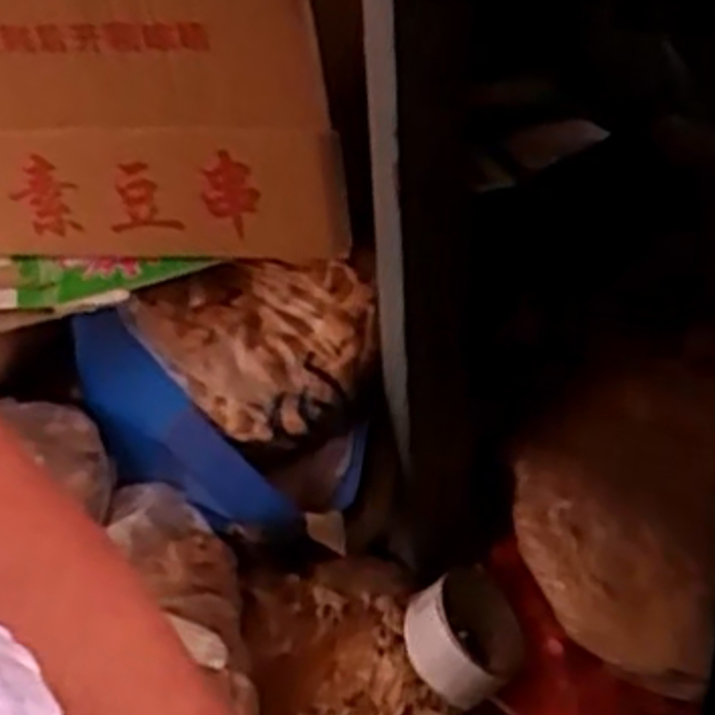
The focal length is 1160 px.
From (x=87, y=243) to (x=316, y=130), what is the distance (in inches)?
7.43

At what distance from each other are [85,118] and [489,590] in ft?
1.410

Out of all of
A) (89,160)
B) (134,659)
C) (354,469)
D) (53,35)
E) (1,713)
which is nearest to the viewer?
(1,713)

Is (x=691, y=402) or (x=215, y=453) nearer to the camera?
(x=215, y=453)

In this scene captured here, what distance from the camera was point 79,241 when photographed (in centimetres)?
80.0

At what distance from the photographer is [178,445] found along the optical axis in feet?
2.675

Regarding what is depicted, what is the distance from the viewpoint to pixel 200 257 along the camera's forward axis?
793mm

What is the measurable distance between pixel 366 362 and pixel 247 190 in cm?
14.7

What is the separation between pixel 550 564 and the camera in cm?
83.5

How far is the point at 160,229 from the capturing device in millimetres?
782

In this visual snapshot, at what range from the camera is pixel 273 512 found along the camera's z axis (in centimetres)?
78.0

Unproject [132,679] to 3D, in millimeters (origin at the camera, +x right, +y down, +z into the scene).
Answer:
(-59, 84, 319)

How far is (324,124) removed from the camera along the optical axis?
2.330 ft

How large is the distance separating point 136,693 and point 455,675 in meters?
0.517

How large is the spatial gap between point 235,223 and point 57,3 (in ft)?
0.597

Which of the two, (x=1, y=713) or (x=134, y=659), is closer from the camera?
(x=1, y=713)

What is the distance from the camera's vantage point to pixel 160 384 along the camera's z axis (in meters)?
0.819

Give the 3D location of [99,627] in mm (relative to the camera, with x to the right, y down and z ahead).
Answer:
(-69, 72, 326)

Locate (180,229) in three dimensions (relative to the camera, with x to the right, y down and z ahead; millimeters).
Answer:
(-118, -86, 779)

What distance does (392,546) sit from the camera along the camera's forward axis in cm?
89.0

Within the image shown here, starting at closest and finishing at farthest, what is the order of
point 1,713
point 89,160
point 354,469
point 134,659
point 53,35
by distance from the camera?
point 1,713 < point 134,659 < point 53,35 < point 89,160 < point 354,469

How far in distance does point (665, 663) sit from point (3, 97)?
57.6cm

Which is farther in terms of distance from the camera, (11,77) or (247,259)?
(247,259)
